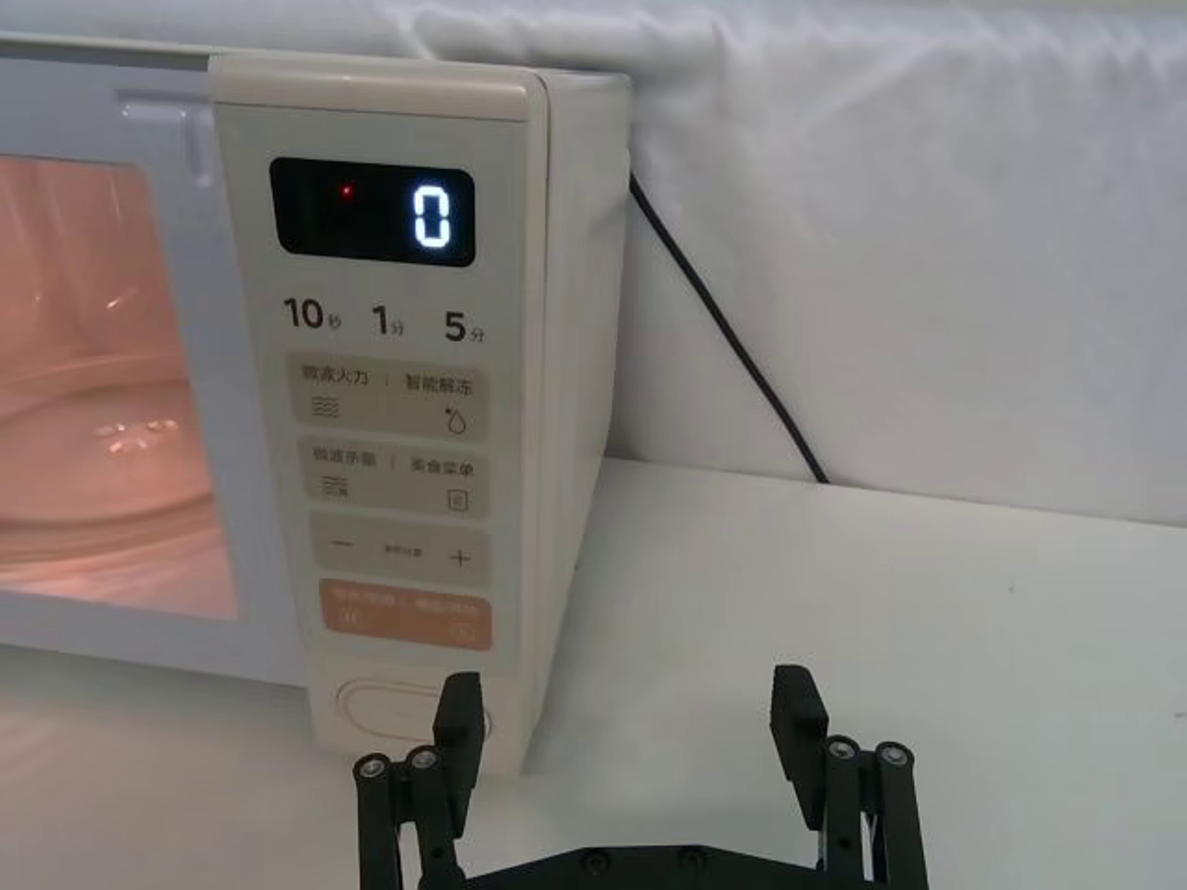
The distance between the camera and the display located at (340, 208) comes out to 18.4 centimeters.
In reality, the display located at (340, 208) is 2.3 centimeters wide.
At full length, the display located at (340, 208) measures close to 5.2 centimeters.
